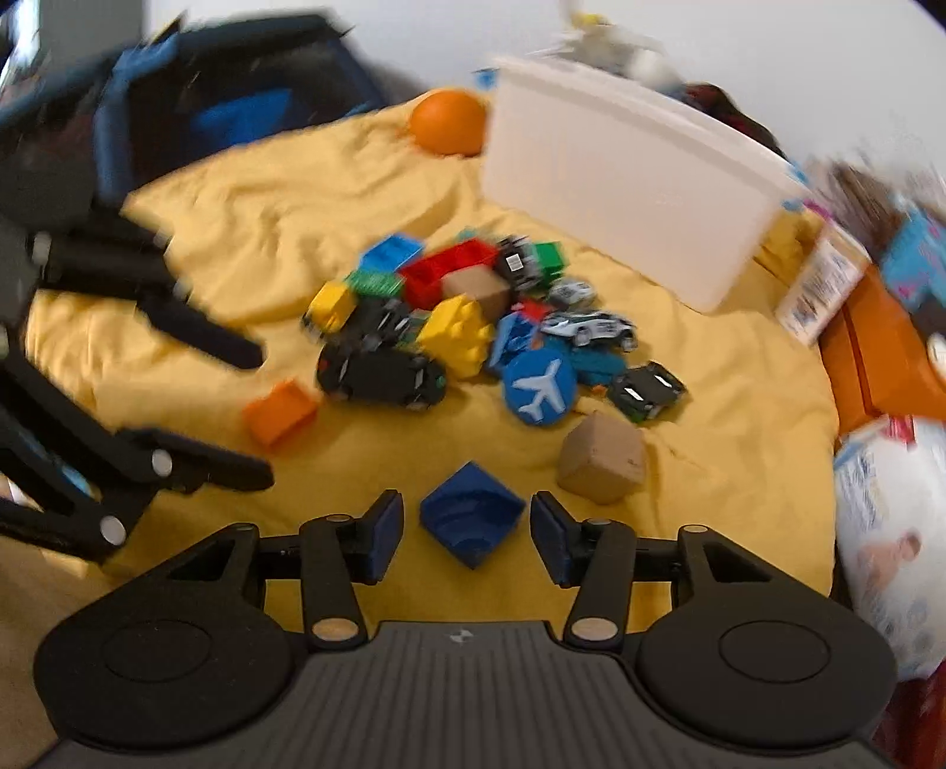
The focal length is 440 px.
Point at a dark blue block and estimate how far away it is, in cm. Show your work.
Pixel: (472, 513)
Edge pixels: (440, 543), (500, 482)
Span in pixels = sqrt((500 - 440)^2 + (543 - 482)^2) = 86 px
Real span ≈ 3.5 cm
Distance from the camera = focal length * real span / span in pixels = 440 * 3.5 / 86 = 17.9 cm
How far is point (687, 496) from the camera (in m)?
0.201
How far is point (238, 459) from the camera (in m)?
0.134
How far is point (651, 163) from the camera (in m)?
0.265
